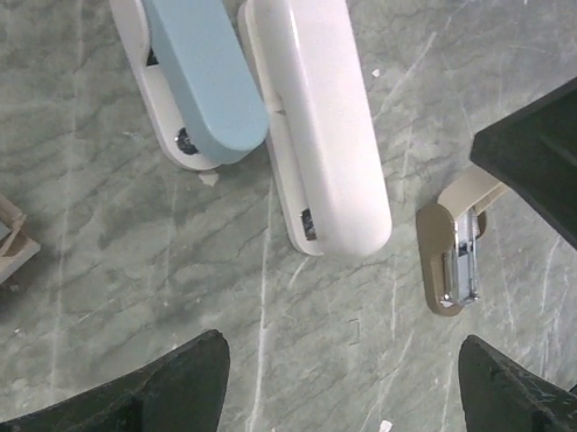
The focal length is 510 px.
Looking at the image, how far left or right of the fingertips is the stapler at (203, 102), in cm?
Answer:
Left: 4.2 centimeters.
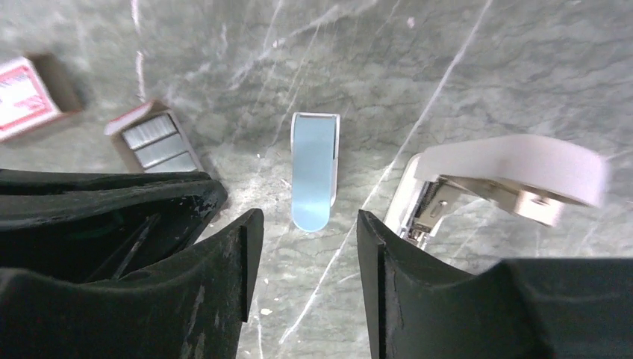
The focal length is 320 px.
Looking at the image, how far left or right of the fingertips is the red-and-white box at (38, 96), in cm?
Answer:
Left: 16.5 centimeters.
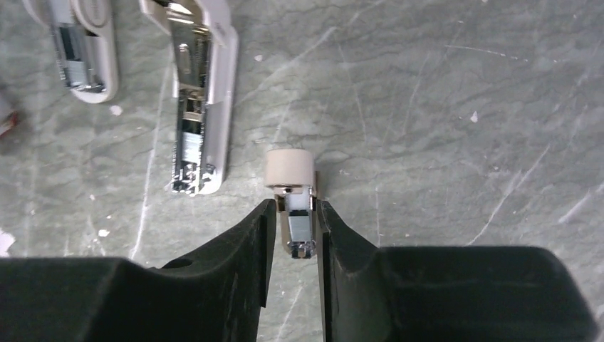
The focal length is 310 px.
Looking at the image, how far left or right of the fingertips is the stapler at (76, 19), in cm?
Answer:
Left: 11.5 centimeters.
